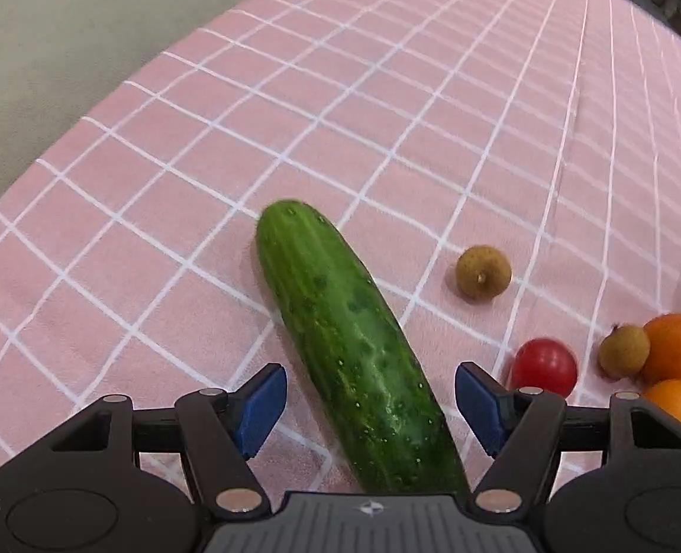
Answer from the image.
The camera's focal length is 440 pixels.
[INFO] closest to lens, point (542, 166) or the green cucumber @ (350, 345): green cucumber @ (350, 345)
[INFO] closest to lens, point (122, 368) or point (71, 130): point (122, 368)
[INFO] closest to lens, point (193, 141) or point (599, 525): point (599, 525)
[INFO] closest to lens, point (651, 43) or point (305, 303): point (305, 303)
